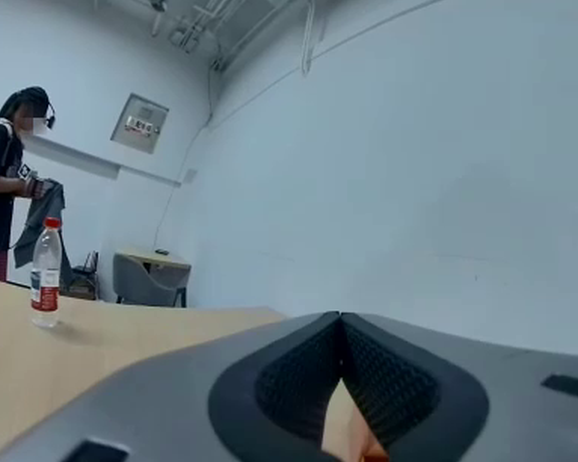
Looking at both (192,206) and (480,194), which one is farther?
(192,206)

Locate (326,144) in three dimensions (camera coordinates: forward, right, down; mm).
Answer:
(937, 156, -379)

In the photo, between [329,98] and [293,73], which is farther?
[293,73]

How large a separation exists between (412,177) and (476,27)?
63.9 cm

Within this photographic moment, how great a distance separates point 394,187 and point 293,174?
546 mm

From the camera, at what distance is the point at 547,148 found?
30.9cm

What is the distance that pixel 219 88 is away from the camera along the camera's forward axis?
264.4cm

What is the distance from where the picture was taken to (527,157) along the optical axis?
35.1 centimetres

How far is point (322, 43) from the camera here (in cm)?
112.4

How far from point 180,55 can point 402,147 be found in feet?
9.86

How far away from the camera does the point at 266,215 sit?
120.1 centimetres

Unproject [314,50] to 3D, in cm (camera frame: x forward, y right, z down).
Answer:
(117.2, 11.4, -113.1)

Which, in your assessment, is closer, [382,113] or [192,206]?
[382,113]

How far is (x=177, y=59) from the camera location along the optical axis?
2261 millimetres

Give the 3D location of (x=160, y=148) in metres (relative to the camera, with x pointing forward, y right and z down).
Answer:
(2.382, -1.466, -0.869)

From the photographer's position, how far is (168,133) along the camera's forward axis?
2395 millimetres

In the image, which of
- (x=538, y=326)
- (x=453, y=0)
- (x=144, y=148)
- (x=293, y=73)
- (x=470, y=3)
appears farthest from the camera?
(x=144, y=148)

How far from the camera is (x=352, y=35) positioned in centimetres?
92.9

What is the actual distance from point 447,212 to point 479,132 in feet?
0.83

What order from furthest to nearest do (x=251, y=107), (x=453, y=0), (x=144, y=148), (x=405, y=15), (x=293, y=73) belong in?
1. (x=144, y=148)
2. (x=251, y=107)
3. (x=293, y=73)
4. (x=405, y=15)
5. (x=453, y=0)

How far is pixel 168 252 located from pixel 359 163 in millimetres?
2291

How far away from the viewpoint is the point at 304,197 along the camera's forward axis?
992 millimetres

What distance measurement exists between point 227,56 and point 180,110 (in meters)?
0.87
